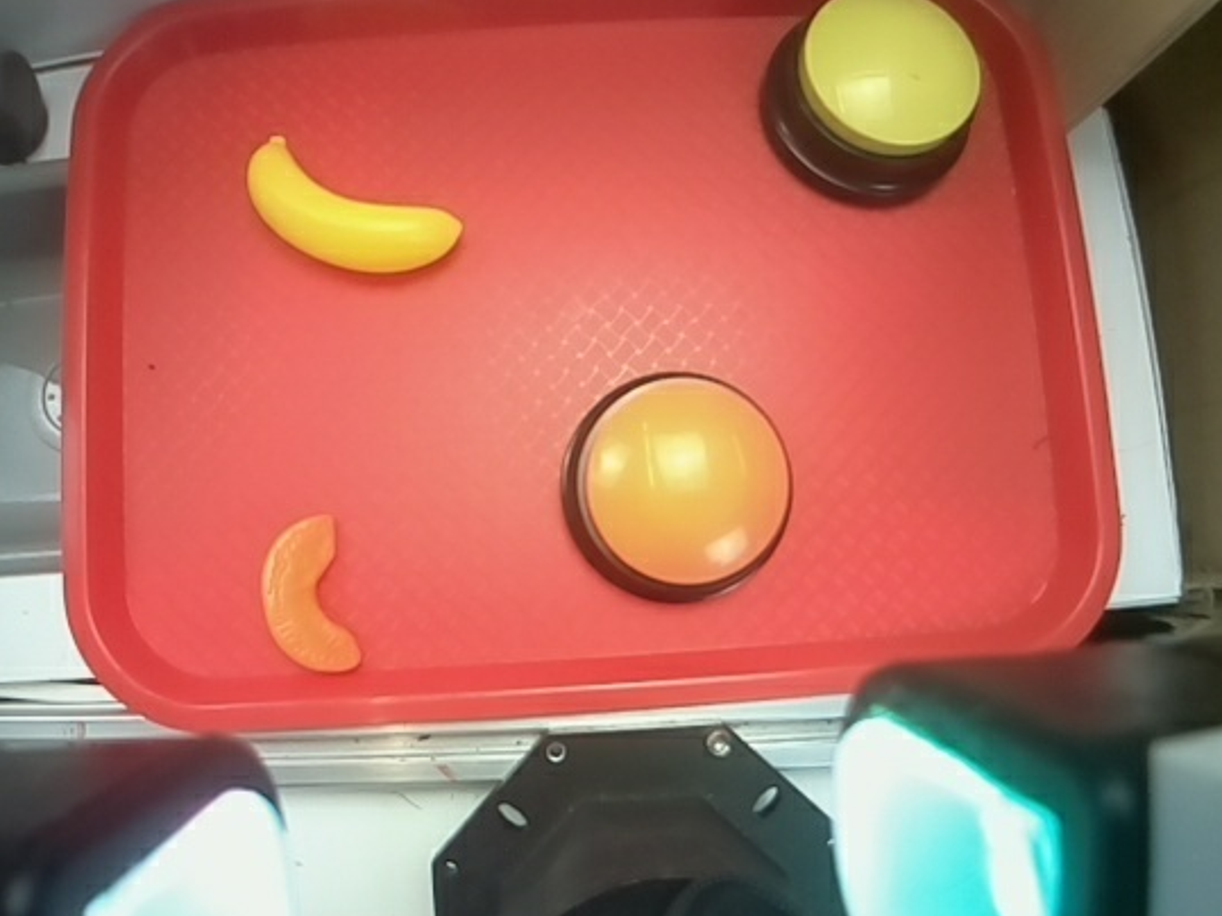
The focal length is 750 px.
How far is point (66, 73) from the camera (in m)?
0.308
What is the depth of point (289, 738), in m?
0.293
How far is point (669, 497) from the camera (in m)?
0.260
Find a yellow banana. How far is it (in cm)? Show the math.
Location: (363, 236)
Endpoints: (248, 174), (436, 260)
Span in the image = √((436 − 248)² + (260 − 174)²) = 207 px
Physical span ≈ 8.4 cm
Distance from the camera = focal length × physical span / span in the image = 750 × 8.4 / 207 = 30.4 cm
